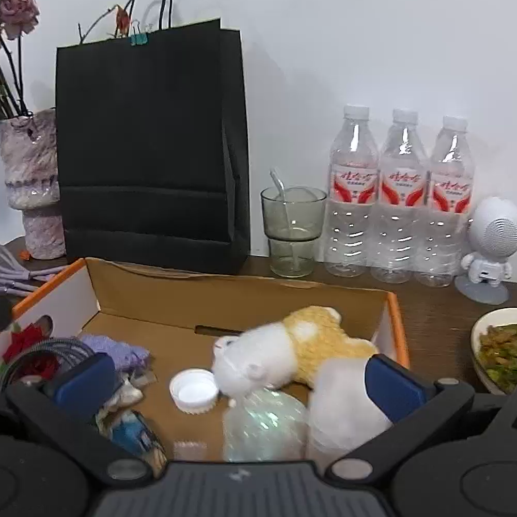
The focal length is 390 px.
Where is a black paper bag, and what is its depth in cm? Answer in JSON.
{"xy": [152, 132], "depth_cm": 43.6}
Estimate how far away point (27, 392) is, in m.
0.078
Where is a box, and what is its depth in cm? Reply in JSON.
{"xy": [175, 314], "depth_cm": 40.5}
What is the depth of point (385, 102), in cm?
44.4
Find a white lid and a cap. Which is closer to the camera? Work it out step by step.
White lid: at (194, 391), depth ≈ 30.4 cm
Cap: at (401, 116), depth ≈ 41.9 cm
Comparison: 30.4 < 41.9
Answer: white lid
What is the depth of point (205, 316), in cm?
39.5
